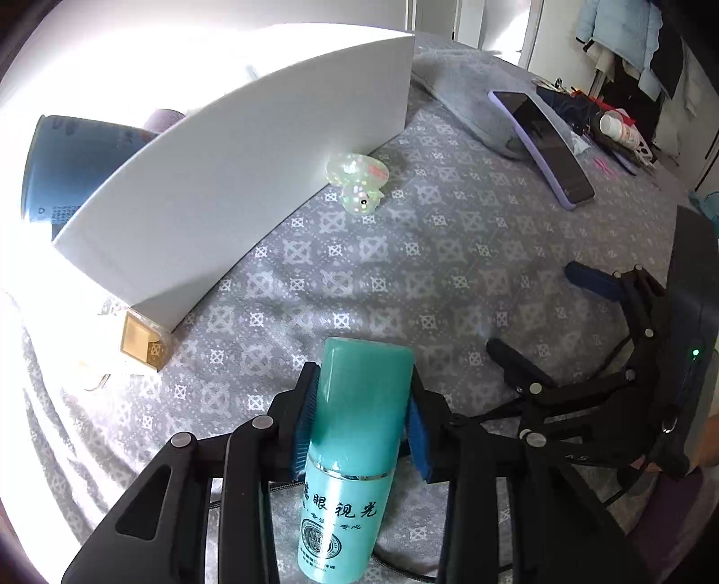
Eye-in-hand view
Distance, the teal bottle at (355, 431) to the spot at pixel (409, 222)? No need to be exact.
approx 6 in
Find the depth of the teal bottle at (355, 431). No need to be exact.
Looks like 4 in.
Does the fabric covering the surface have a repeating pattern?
Yes, the grey fabric bears a repeating pattern of lighter motifs.
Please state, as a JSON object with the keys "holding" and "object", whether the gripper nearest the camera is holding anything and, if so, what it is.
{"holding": true, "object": "teal bottle with dark printed characters"}
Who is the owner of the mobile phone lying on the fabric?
The photo does not show who owns the phone.
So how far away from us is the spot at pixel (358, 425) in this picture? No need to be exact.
Somewhere near 4 in.
